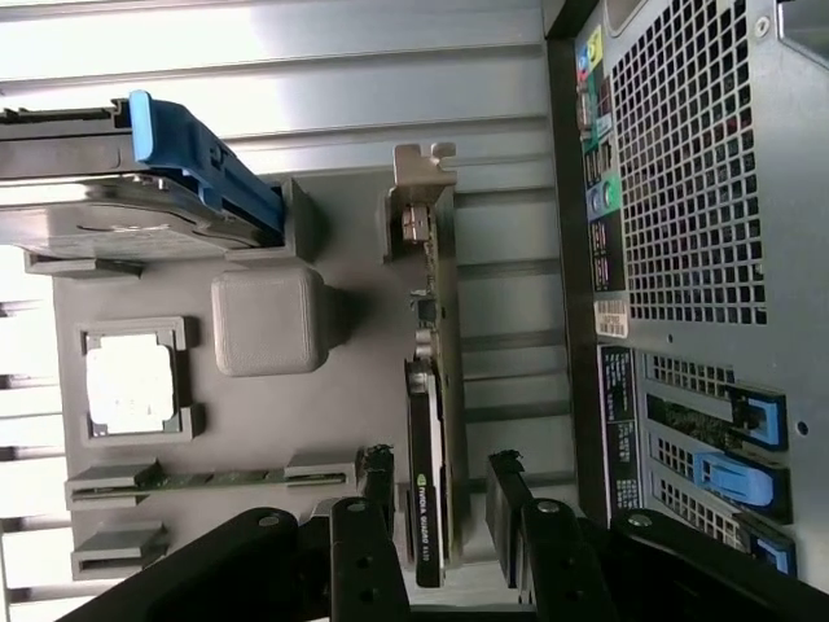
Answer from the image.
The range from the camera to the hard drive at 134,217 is 15.1 cm.
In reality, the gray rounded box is 2.9 cm wide.
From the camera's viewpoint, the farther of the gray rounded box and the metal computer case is the metal computer case.
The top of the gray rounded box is 14.1 cm above the table.
